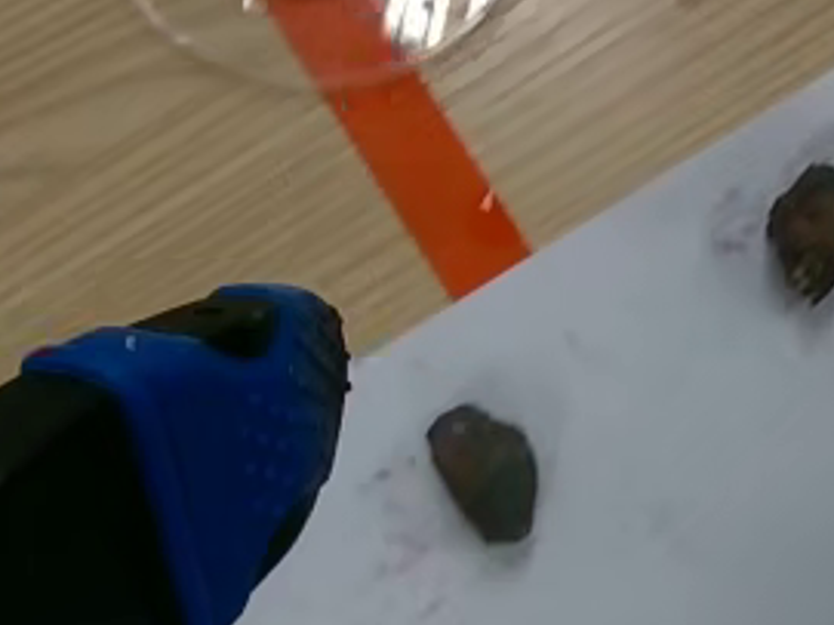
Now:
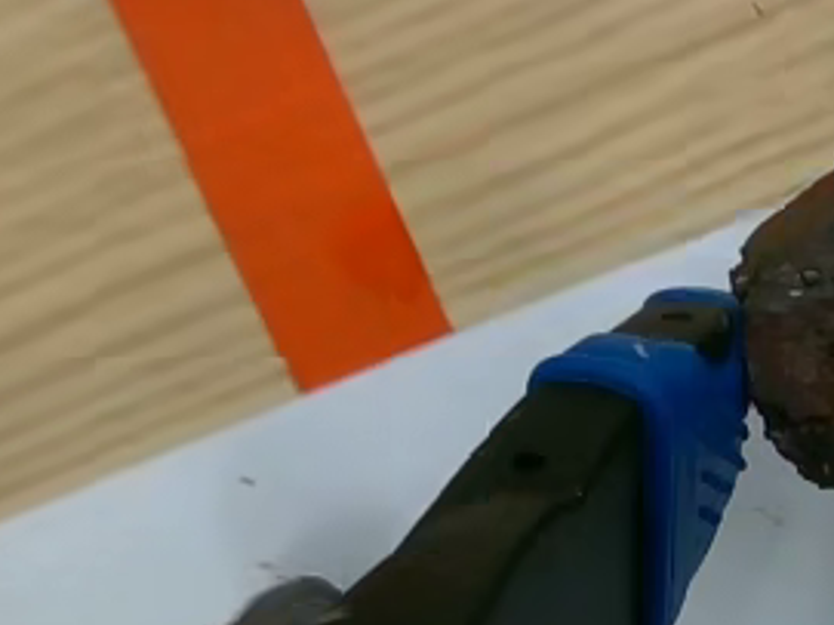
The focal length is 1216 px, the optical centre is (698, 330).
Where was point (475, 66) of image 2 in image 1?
[529, 116]
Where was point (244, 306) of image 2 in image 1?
[419, 262]
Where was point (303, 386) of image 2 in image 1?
[453, 297]
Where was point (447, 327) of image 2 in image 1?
[528, 252]
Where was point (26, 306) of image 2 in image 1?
[303, 280]
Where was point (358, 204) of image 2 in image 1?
[477, 198]
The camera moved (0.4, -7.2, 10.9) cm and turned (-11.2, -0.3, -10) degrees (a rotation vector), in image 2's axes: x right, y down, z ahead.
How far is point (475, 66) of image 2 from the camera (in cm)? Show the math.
In image 1: (529, 116)
Lens distortion: small
Corrected for the turn = (529, 116) rotated by (11.2, 0.3, 10) degrees = (589, -168)
Parallax in y = -168 - 66 = -234 px
Pixels from centre = -168 - 330 = -498 px
Depth = (focal length * move down - pixels from centre * move ahead) / parallax = (1216 * (-7.2) - (-498) * 10.9) / (-234) = (-8755.2 - (-5428.2)) / (-234) = -3327 / (-234) = 14.2 cm
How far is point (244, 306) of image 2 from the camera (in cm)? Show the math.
In image 1: (419, 262)
Lens distortion: small
Corrected for the turn = (419, 262) rotated by (11.2, 0.3, 10) degrees = (454, -30)
Parallax in y = -30 - 306 = -336 px
Pixels from centre = -30 - 330 = -360 px
Depth = (focal length * move down - pixels from centre * move ahead) / parallax = (1216 * (-7.2) - (-360) * 10.9) / (-336) = (-8755.2 - (-3924)) / (-336) = -4831.2 / (-336) = 14.4 cm
